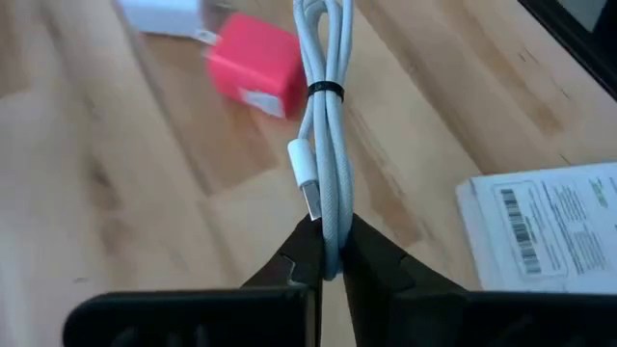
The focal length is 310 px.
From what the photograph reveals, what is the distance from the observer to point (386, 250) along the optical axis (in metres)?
0.076

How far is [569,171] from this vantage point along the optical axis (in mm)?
140

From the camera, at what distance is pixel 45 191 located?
0.152 metres

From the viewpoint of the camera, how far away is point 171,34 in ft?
0.593

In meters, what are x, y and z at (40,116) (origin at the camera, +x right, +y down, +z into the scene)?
(-0.145, -0.032, 0.166)

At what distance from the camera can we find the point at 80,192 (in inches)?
5.98

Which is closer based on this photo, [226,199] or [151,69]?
[226,199]

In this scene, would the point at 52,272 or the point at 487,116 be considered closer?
the point at 52,272

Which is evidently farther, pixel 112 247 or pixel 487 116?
pixel 487 116

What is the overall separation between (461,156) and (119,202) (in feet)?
0.566

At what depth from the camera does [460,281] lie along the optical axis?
0.139 metres

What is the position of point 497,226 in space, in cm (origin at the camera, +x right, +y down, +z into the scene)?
(7.9, 2.1, 13.1)

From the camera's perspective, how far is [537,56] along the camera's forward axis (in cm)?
18.3

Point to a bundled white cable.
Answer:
(325, 145)

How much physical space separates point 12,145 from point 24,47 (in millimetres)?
64

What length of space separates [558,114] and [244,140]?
0.563 ft

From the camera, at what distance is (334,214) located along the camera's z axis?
0.298 feet

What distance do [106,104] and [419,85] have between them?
0.174 m
